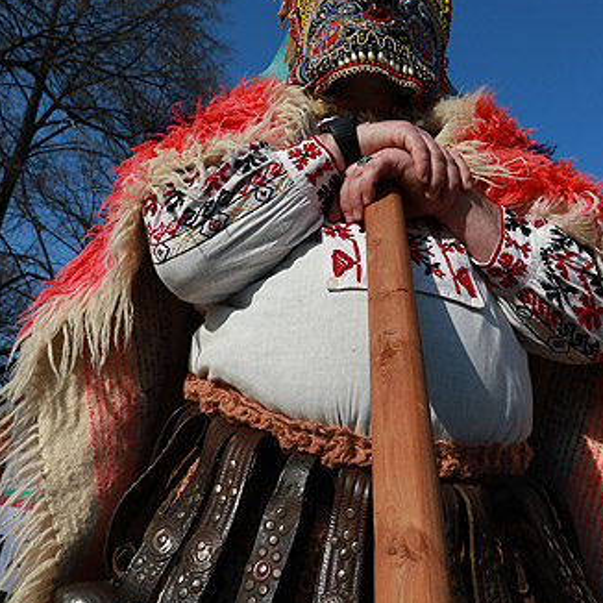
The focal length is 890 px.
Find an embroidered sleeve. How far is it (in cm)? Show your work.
Pixel: (237, 219)
Edge pixels: (156, 270), (332, 158)
Span in pixels = √((332 − 156)² + (270 − 158)²) = 209 px
Real span ≈ 27.1 cm
Depth = focal length × real span / span in pixels = 890 × 27.1 / 209 = 115.4 cm
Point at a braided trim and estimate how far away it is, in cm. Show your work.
Pixel: (348, 441)
Edge pixels: (185, 396), (526, 470)
Span in pixels = √((526 − 185)² + (470 − 396)²) = 349 px
Real span ≈ 43.2 cm
Depth = focal length × real span / span in pixels = 890 × 43.2 / 349 = 110.2 cm
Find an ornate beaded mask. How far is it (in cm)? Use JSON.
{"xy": [367, 0], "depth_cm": 147.3}
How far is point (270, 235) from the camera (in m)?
1.152
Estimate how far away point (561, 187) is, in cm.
132.5
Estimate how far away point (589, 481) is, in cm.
133.8
